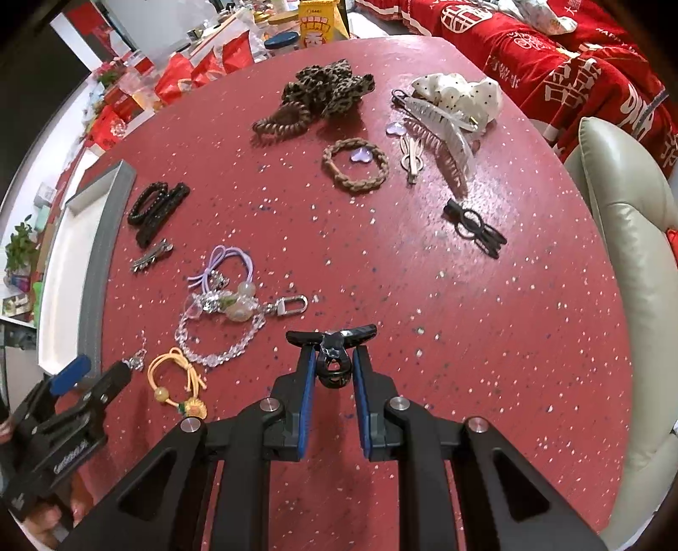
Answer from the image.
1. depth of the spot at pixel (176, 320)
7.6 inches.
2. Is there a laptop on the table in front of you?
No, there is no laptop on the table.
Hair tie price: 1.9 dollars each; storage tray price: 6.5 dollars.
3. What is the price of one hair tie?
1.9 dollars
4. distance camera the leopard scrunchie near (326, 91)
7.8 inches.
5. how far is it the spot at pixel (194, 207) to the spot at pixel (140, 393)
7.4 inches.
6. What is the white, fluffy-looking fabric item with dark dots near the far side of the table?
It is a white polka-dot scrunchie.
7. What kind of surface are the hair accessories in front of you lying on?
They are lying on a red table with light speckles.
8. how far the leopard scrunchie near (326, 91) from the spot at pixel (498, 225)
7.8 inches.
